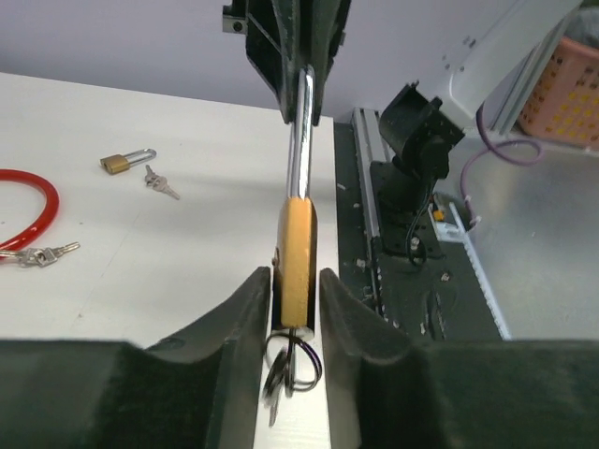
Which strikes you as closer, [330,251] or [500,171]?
[330,251]

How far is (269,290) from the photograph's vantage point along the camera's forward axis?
14.0 cm

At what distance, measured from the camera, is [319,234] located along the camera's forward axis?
1.457 ft

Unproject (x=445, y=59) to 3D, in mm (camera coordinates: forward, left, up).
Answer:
(386, -154, 183)

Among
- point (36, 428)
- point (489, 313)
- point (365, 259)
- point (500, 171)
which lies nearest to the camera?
point (36, 428)

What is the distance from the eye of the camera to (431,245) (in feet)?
1.44

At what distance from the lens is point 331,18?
17.9 cm

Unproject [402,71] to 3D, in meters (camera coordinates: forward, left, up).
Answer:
(0.684, -0.191, 0.299)

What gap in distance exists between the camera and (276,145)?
0.59m

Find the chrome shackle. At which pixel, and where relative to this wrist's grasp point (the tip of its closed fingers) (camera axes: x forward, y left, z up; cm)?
(304,131), offset (1.5, -0.5, 6.3)

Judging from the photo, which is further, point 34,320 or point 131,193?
point 131,193

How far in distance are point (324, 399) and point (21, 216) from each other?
0.38m

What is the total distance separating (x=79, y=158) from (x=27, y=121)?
0.14 m

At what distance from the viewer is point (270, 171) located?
533 mm

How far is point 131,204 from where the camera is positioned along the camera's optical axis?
0.44 m

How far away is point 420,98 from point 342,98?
13.64 inches

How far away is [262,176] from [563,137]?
24.49 inches

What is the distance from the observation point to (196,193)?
0.47 meters
